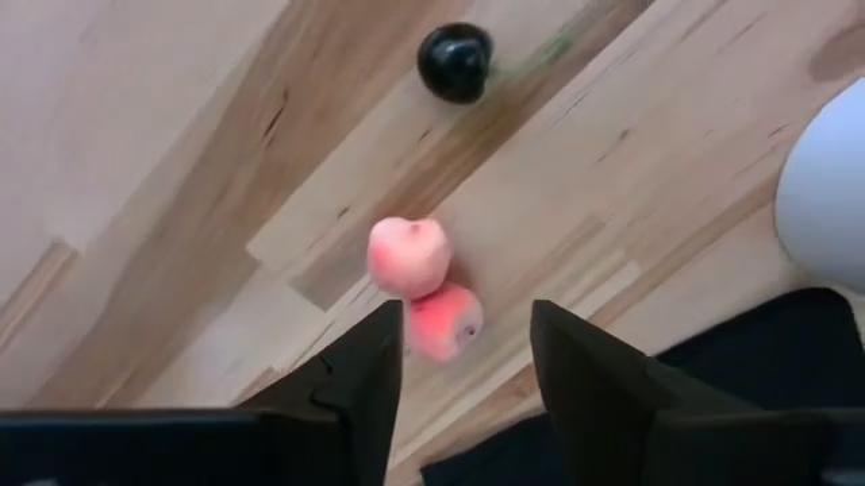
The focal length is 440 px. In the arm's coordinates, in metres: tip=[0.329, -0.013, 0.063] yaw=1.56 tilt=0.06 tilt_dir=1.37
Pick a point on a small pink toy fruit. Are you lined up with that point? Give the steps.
Small pink toy fruit: at (410, 247)
Where the gripper would land: (454, 243)
Error right in the picture ≈ -0.017 m
Error up in the picture ≈ 0.001 m
Picture right, in the arm's axes = (cos(yaw), sin(yaw)) = (cos(1.56), sin(1.56)) = (0.011, 1.000)
Picture up, in the arm's axes = (-sin(yaw), cos(yaw)) = (-1.000, 0.011)
Move = error right × picture right + error up × picture up = -0.017 × (0.011, 1.000) + 0.001 × (-1.000, 0.011) = (-0.001, -0.017) m
Goal = tip + move = (0.329, -0.013) + (-0.001, -0.017) = (0.328, -0.030) m
Distance to move = √((-0.001)² + (-0.017)²) = 0.017 m
Lined up (within 0.02 m)? 0.017 < 0.02, so yes
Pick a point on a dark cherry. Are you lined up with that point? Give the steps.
Dark cherry: at (454, 53)
Where the gripper would land: (454, 243)
Error right in the picture ≈ -0.002 m
Error up in the picture ≈ 0.065 m
Picture right, in the arm's axes = (cos(yaw), sin(yaw)) = (cos(1.56), sin(1.56)) = (0.011, 1.000)
Picture up, in the arm's axes = (-sin(yaw), cos(yaw)) = (-1.000, 0.011)
Move = error right × picture right + error up × picture up = -0.002 × (0.011, 1.000) + 0.065 × (-1.000, 0.011) = (-0.065, -0.001) m
Goal = tip + move = (0.329, -0.013) + (-0.065, -0.001) = (0.264, -0.014) m
Distance to move = √((-0.065)² + (-0.001)²) = 0.065 m
Lined up (within 0.02 m)? 0.065 ≥ 0.02, so no
